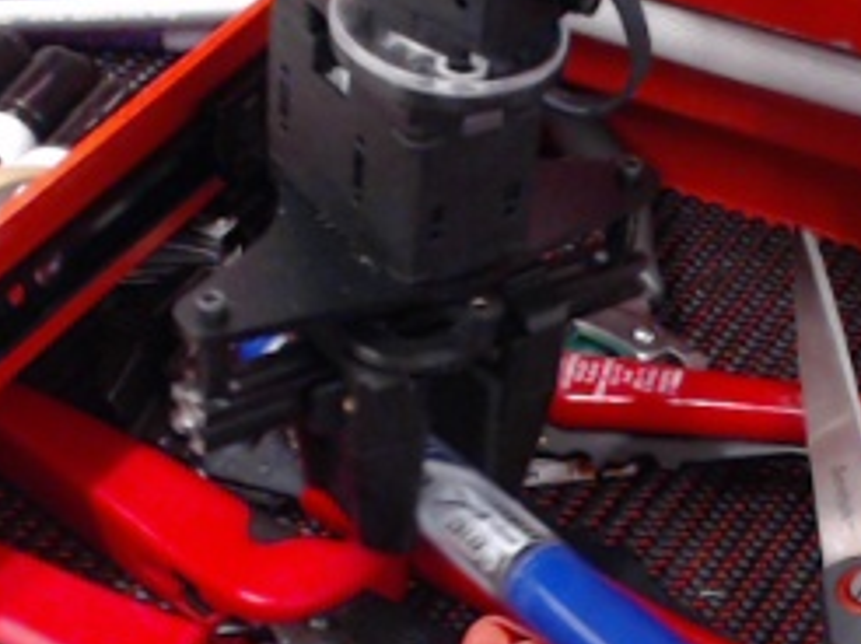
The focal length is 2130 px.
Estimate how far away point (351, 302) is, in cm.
37.1
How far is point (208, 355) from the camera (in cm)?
36.6
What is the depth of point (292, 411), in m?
0.385
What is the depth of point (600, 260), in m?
0.421
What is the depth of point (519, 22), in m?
0.348
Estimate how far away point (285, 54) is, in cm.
37.6
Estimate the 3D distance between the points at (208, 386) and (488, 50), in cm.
7.8
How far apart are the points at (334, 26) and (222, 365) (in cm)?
6.2
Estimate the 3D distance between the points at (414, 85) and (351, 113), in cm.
2.6
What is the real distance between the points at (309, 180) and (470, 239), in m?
0.033
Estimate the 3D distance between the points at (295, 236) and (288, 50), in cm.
3.2
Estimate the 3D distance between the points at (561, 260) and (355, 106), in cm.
6.6
